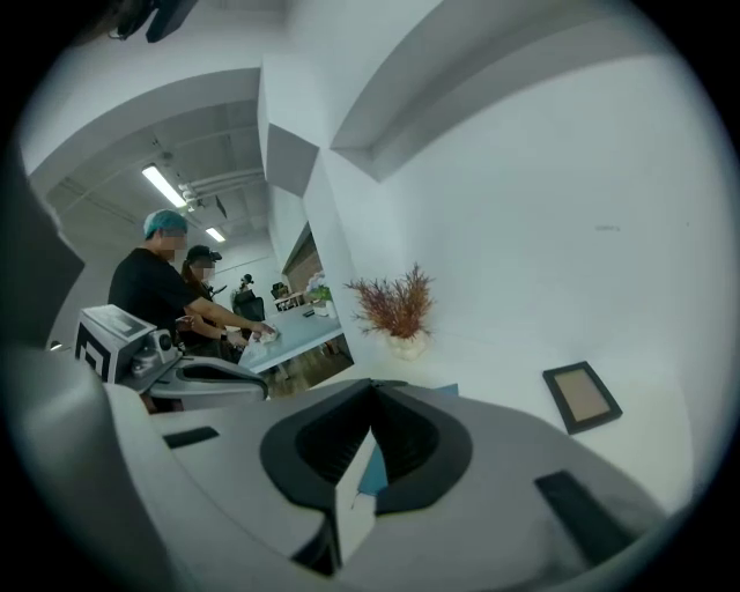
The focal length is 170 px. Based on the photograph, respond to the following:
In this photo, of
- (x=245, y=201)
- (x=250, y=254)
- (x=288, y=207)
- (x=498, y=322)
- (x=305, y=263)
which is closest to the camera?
(x=498, y=322)

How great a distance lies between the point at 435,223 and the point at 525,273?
0.875 ft

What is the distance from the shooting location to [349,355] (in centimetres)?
191.8

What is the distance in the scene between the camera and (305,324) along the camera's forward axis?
122.0 cm

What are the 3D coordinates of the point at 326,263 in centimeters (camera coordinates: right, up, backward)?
(-21.2, 13.8, -79.7)

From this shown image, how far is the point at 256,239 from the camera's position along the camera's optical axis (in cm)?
423.4

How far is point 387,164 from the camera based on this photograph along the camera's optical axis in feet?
1.665

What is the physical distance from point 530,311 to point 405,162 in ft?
1.732

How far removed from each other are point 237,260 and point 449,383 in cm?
544.0

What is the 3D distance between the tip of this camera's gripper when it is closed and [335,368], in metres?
2.011

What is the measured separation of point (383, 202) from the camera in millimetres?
587

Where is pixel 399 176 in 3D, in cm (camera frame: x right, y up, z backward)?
(9.0, 37.1, -49.2)

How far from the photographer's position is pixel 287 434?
4.3cm

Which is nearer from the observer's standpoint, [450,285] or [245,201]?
[450,285]

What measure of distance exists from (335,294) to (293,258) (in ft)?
6.959

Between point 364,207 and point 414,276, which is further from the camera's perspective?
point 364,207

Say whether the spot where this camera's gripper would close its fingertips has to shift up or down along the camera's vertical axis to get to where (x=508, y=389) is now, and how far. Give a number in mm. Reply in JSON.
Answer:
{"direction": "down", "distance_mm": 147}

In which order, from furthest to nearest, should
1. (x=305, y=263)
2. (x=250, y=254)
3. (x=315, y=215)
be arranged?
(x=250, y=254), (x=305, y=263), (x=315, y=215)

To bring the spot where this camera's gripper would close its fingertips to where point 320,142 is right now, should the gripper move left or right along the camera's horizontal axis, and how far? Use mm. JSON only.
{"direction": "left", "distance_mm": 164}

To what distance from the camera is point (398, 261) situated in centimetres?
62.6

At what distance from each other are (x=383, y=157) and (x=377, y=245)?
313 mm

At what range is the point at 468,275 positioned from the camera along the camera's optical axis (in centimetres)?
42.7

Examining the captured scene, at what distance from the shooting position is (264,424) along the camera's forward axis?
1.76 inches

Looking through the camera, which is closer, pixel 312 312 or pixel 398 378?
pixel 398 378

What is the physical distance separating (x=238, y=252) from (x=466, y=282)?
5.416 m

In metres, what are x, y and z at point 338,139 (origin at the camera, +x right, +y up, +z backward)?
(-0.106, 0.487, -0.442)

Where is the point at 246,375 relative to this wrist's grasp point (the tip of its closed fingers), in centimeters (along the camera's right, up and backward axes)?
(-11.3, -2.7, -3.1)
